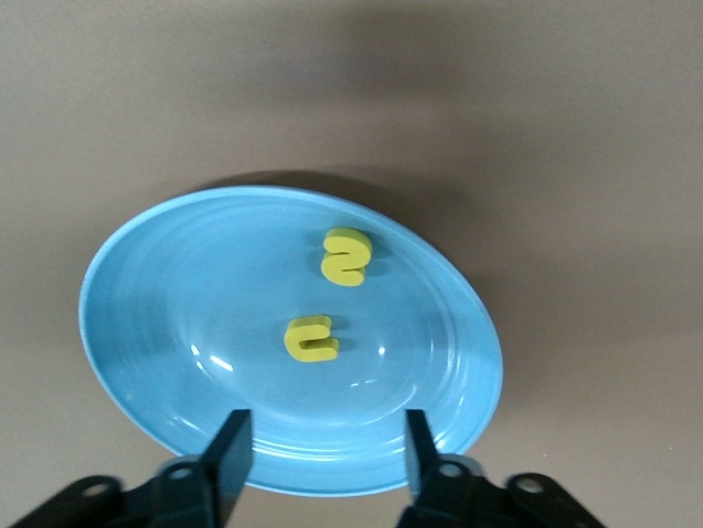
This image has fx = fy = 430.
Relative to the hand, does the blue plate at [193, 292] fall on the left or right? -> Hmm, left.
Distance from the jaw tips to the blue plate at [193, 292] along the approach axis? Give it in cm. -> That'd be 4.1 cm.
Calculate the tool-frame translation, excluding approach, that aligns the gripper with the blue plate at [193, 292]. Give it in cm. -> The gripper should go 6.6 cm left and 4.8 cm up.
